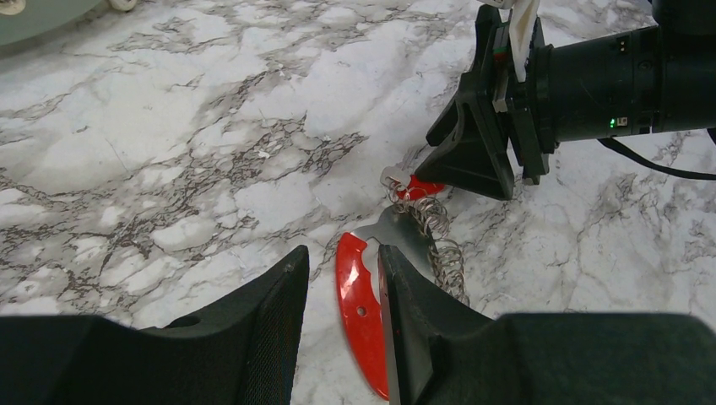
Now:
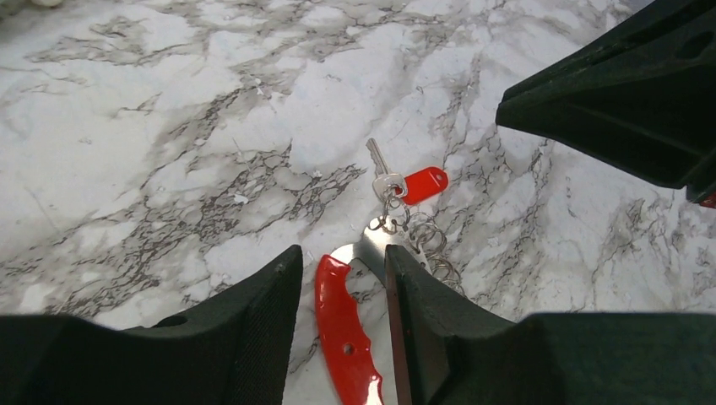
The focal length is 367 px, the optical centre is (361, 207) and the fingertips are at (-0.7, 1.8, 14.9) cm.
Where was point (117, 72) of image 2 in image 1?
[172, 58]
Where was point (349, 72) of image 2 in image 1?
[357, 59]
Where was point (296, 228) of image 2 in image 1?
[308, 178]
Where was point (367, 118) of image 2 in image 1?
[371, 96]
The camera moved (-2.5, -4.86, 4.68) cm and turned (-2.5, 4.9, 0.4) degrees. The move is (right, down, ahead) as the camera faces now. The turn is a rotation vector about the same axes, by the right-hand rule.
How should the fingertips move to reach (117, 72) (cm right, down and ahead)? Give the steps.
Same point in image 1: (172, 58)
Lens distortion: small
Without the rotation = (172, 58) rotated by (2.5, -4.9, -0.4) degrees = (125, 32)
Shift in y = 32 - 72 = -40 px
Pixels from centre = 32 - 207 = -175 px
Depth = (focal length * move down - pixels from centre * move ahead) / shift = (367 * (-4.86) - (-175) * 4.68) / (-40) = (-1783.62 - (-819)) / (-40) = -964.62 / (-40) = 24.1 cm
Right of the camera ≈ -16.2 cm
Down from the camera ≈ -8.9 cm
Offset = (right, down, depth) - fingertips = (-16.2, -8.9, 24.1) - (-0.7, 1.8, 14.9) = (-15.5, -10.7, 9.2) cm
Between the fingers? no
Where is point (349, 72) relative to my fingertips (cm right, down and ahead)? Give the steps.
Same point in image 1: (357, 59)
Lens distortion: small
Without the rotation = (357, 59) rotated by (2.5, -4.9, -0.4) degrees = (324, 39)
Shift in y = 39 - 72 = -33 px
Pixels from centre = 39 - 207 = -168 px
Depth = (focal length * move down - pixels from centre * move ahead) / shift = (367 * (-4.86) - (-168) * 4.68) / (-33) = (-1783.62 - (-786.24)) / (-33) = -997.38 / (-33) = 30.2 cm
Right of the camera = (x - centre x) * depth / focal length = (349 - 361) * 30.2 / 367 = -1.0 cm
Down from the camera = (y - centre y) * depth / focal length = (72 - 207) * 30.2 / 367 = -11.1 cm
Offset = (right, down, depth) - fingertips = (-1.0, -11.1, 30.2) - (-0.7, 1.8, 14.9) = (-0.3, -12.9, 15.3) cm
Between the fingers? no
